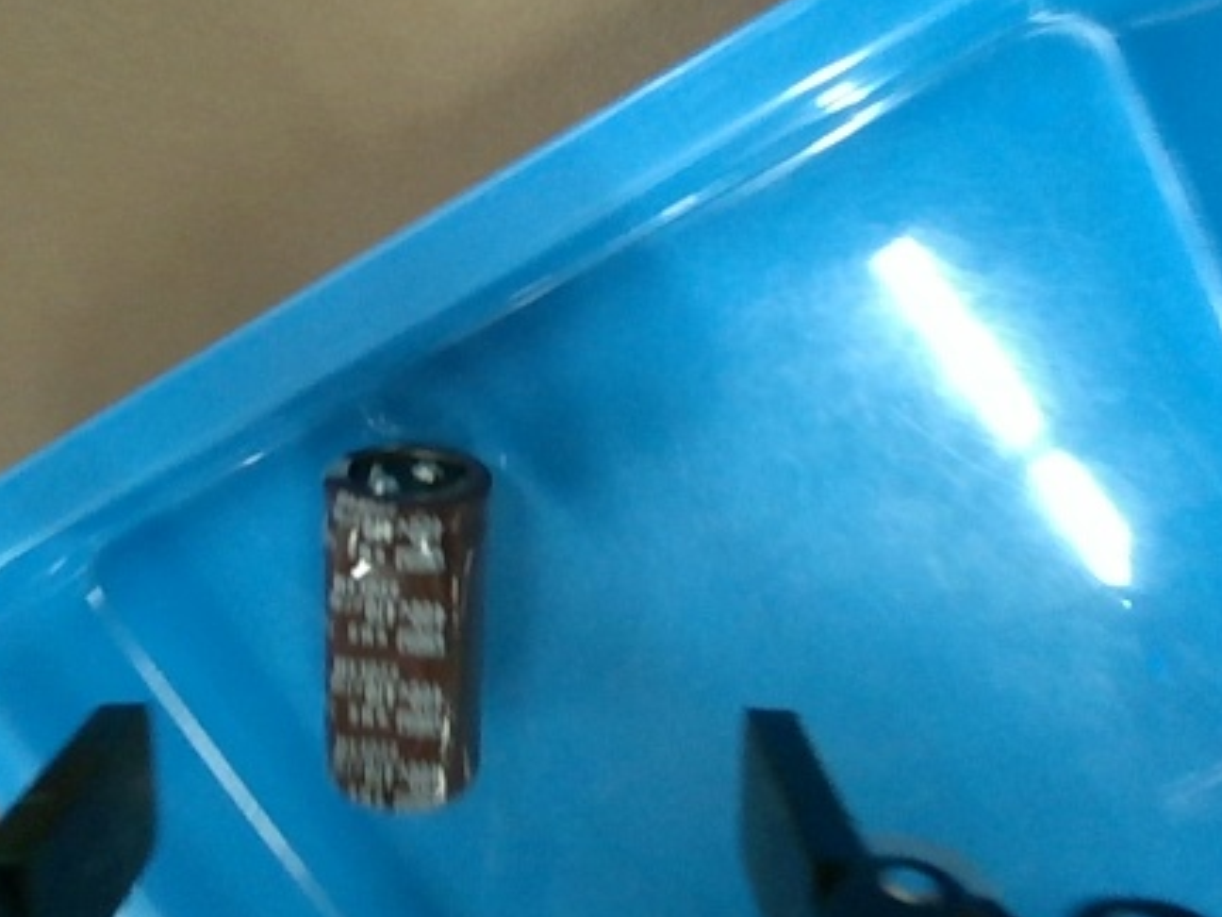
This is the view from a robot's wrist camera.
The capacitor is roughly 2.6 centimeters across.
The longest measurement of the capacitor is around 6.8 centimeters.
The camera's distance to the capacitor comes out to 19.0 centimeters.
